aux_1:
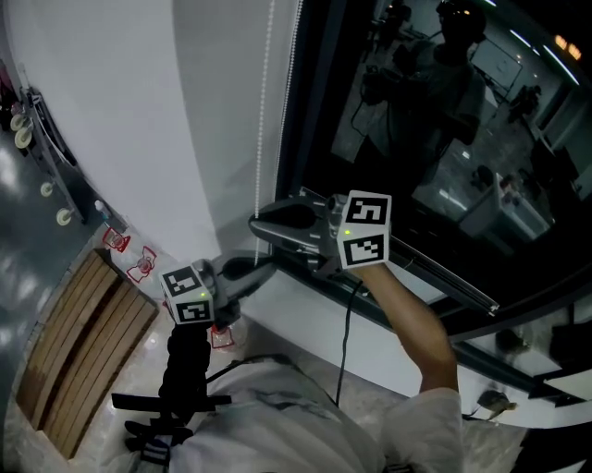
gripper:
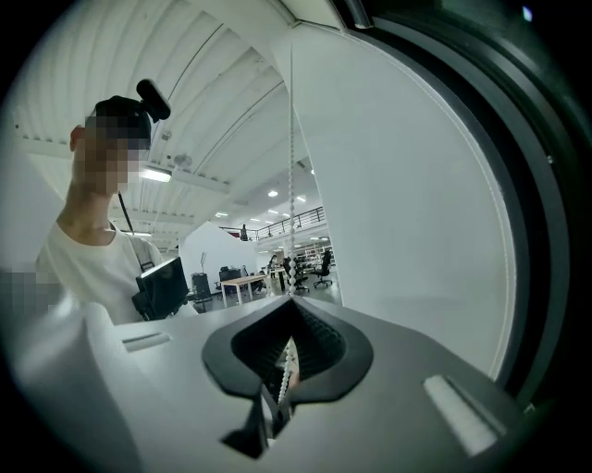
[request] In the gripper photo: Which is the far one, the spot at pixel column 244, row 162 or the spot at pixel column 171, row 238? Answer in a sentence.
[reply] Given the spot at pixel column 244, row 162 and the spot at pixel column 171, row 238, the farther one from the lens is the spot at pixel column 171, row 238.
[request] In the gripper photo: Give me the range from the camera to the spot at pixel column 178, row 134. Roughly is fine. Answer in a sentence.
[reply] The spot at pixel column 178, row 134 appears at a camera distance of 1.1 m.
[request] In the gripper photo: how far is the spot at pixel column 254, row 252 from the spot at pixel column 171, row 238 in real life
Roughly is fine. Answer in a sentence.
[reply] The actual distance between the spot at pixel column 171, row 238 and the spot at pixel column 254, row 252 is close to 2.8 m.
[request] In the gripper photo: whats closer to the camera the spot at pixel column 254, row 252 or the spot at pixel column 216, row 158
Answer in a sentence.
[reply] When the spot at pixel column 254, row 252 and the spot at pixel column 216, row 158 are compared by distance to the camera, the closer is the spot at pixel column 216, row 158.
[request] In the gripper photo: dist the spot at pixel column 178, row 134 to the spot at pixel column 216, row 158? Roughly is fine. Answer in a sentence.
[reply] The distance separating the spot at pixel column 178, row 134 and the spot at pixel column 216, row 158 is roughly 0.6 m.
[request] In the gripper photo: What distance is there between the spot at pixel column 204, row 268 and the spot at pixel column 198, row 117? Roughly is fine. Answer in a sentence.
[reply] Between the spot at pixel column 204, row 268 and the spot at pixel column 198, row 117, the distance is 4.2 m.
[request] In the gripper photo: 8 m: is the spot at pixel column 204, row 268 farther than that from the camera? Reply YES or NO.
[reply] NO
